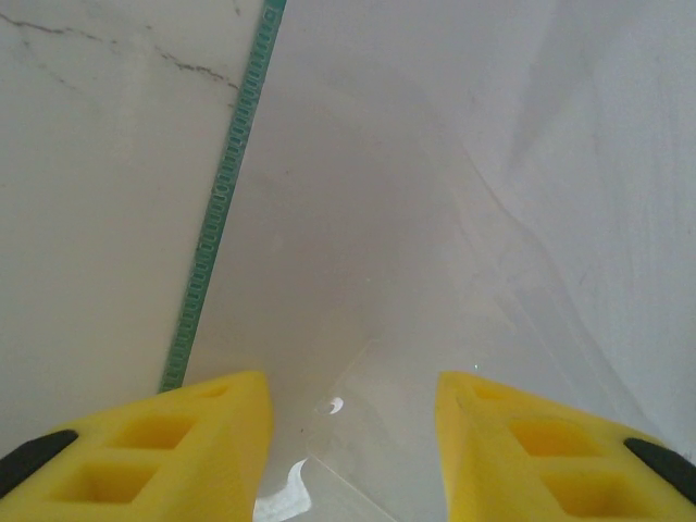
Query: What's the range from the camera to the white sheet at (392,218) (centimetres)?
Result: 10
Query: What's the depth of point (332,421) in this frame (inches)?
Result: 4
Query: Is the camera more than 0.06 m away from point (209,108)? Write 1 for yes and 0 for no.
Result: 1
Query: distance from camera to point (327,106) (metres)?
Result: 0.09
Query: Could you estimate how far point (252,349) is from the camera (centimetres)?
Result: 9
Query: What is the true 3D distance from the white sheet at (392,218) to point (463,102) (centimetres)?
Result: 4
